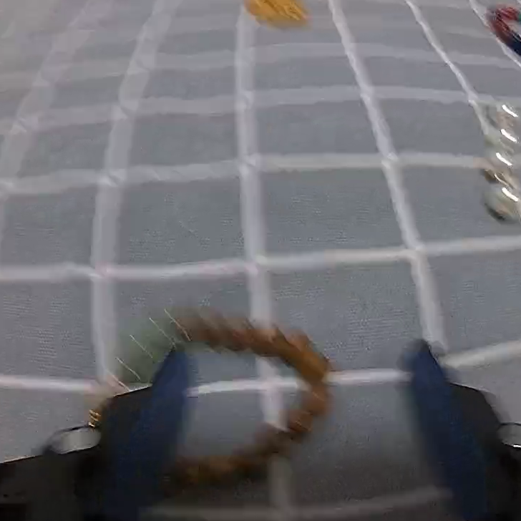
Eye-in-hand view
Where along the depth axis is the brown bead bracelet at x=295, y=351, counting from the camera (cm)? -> 11.8 cm
